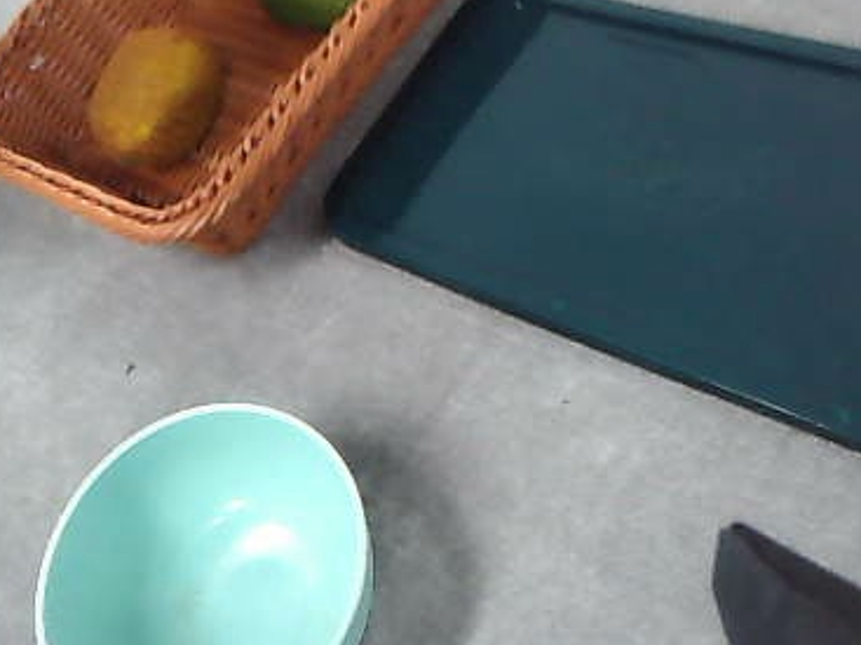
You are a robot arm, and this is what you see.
If arms enter from the left and right edges of the photo and the nearer arm always does the grasp, should the right arm take the golden fruit?
Answer:
no
If this photo were rotated a quarter turn clockwise, which part would the golden fruit end up in, top or bottom?
Answer:
top
